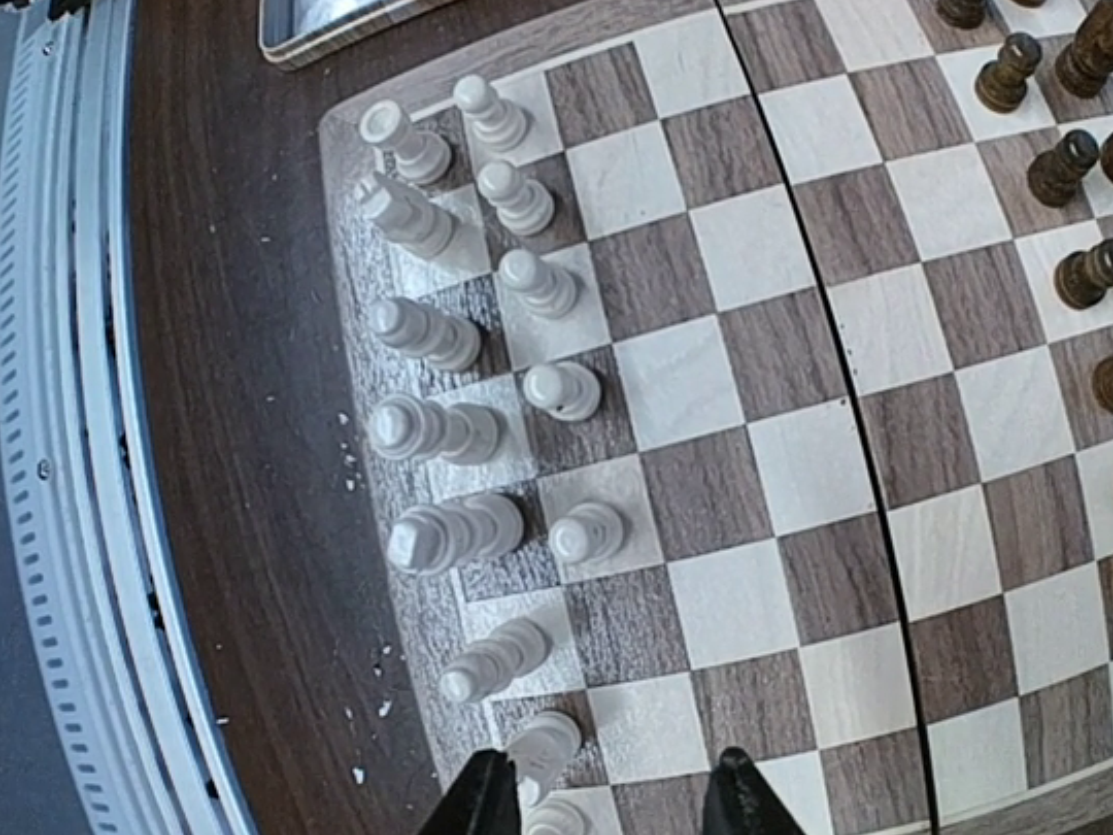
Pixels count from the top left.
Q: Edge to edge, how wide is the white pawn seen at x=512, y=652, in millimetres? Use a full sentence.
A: To grasp the white pawn seen at x=512, y=652, the gripper must open about 13 mm.
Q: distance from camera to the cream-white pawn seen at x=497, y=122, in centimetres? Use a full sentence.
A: From the viewpoint of this photo, the cream-white pawn seen at x=497, y=122 is 19.4 cm away.
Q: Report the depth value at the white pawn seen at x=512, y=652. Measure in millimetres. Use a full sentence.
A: The white pawn seen at x=512, y=652 sits 175 mm from the camera.
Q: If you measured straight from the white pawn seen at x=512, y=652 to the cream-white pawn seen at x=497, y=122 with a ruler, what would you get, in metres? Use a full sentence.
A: The cream-white pawn seen at x=497, y=122 lies at a distance from the white pawn seen at x=512, y=652 of about 0.149 m.
